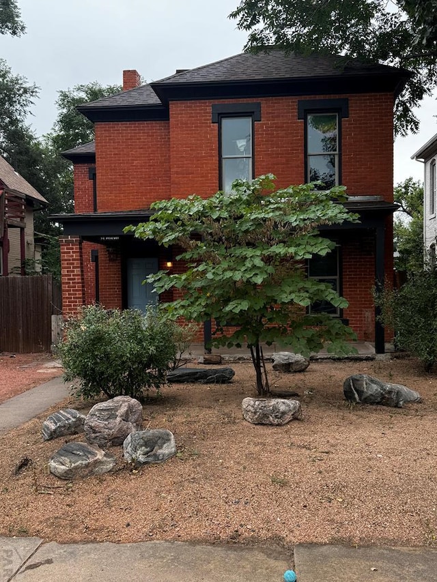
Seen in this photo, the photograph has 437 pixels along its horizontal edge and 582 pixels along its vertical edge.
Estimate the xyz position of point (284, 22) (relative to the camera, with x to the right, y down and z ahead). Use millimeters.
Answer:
(1510, -6148, 11508)

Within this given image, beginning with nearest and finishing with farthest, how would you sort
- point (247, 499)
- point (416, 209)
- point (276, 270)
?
point (247, 499) < point (276, 270) < point (416, 209)

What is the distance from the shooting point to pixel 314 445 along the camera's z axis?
4844 mm

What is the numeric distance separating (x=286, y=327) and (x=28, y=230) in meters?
21.1

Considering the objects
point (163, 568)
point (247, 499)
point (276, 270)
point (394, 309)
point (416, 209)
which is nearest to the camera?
point (163, 568)

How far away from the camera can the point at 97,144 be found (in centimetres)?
1316

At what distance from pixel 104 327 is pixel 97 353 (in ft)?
1.26

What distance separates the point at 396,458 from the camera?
176 inches

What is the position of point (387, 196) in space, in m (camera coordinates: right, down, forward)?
(4.02, -2.26, 11.94)

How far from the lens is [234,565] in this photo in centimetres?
298

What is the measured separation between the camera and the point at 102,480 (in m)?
4.19

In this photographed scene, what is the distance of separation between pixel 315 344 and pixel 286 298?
3.03 ft

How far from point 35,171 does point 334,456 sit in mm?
30803

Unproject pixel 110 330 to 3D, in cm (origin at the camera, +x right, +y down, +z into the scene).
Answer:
(-134, 49, 628)

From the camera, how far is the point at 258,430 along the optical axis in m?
5.32

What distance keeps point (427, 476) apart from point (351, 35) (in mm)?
11459

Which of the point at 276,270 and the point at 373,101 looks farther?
the point at 373,101

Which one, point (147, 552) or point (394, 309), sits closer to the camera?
point (147, 552)

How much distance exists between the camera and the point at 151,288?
13914 millimetres

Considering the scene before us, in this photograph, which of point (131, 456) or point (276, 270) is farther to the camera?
point (276, 270)

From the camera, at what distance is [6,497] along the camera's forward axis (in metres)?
3.99

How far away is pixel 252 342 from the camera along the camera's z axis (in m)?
6.28

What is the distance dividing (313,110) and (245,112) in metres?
1.64
